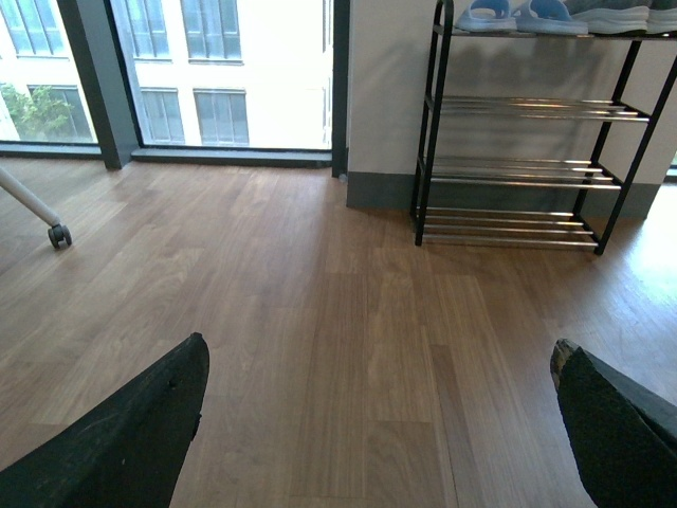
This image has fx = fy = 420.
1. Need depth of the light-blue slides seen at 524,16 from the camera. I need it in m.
The light-blue slides seen at 524,16 sits about 0.859 meters away.
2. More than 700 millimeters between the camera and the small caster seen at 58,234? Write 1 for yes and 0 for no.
1
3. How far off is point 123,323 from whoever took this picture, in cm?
Close to 85.2 centimeters.
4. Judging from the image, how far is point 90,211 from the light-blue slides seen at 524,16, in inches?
About 51.5 inches.
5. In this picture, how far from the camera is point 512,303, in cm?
Somewhere near 90.0 centimeters.
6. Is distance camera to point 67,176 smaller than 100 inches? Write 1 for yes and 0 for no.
1
